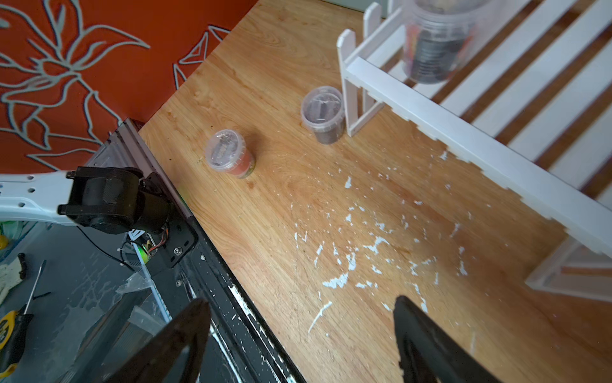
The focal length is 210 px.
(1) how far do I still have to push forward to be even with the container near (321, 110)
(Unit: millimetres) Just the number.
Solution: 279
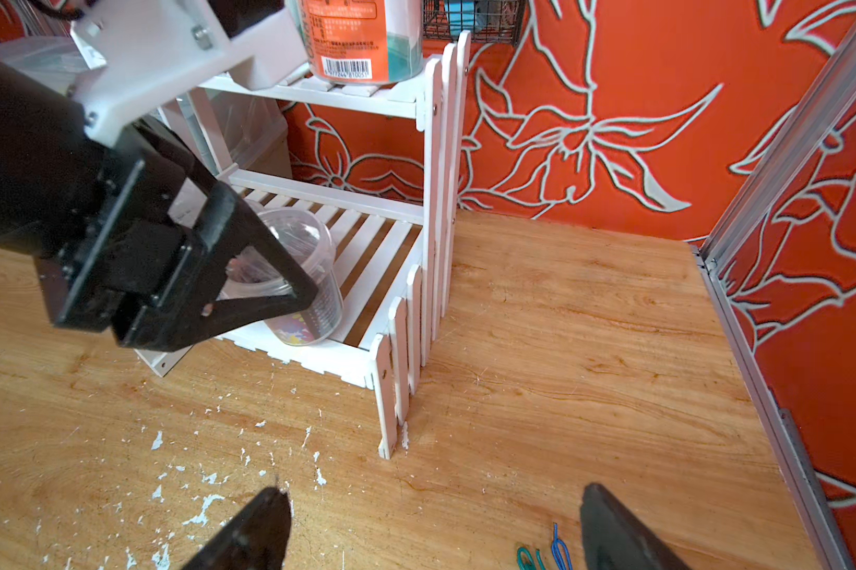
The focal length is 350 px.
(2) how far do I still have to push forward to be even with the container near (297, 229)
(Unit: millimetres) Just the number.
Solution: 161
